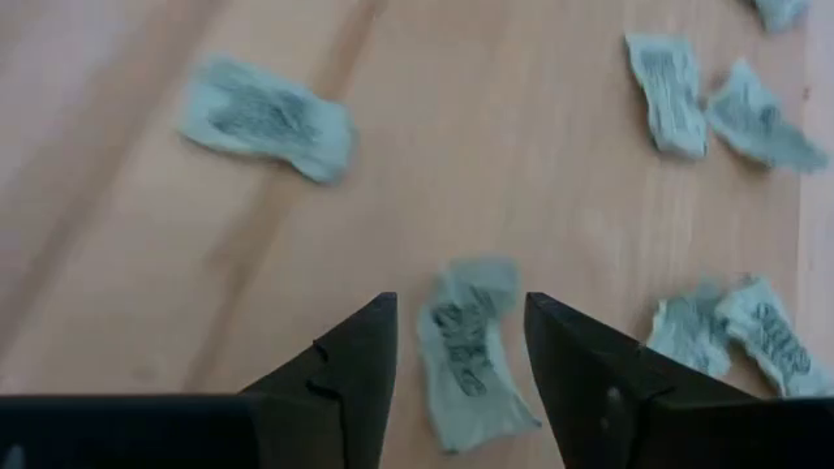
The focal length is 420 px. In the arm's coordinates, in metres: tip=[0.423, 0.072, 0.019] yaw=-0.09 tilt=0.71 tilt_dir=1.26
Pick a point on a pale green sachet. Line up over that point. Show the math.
Pale green sachet: pixel (478, 411)
Spot straight below the gripper: (443, 319)
Error right in the picture: about 0.010 m
Error up in the picture: about -0.025 m
Picture right, in the arm's axes = (cos(yaw), sin(yaw)) = (cos(-0.09), sin(-0.09)) = (0.996, -0.090)
Picture up, in the arm's axes = (-sin(yaw), cos(yaw)) = (0.090, 0.996)
Move = error right * picture right + error up * picture up = 0.010 * (0.996, -0.090) + (-0.025) * (0.090, 0.996) = (0.008, -0.026) m
New position = tip + move = (0.423, 0.072) + (0.008, -0.026) = (0.431, 0.046) m
Distance to move = sqrt(0.008^2 + (-0.026)^2) = 0.027 m
Lined up to begin with (within 0.02 m)? 0.027 >= 0.02, so no
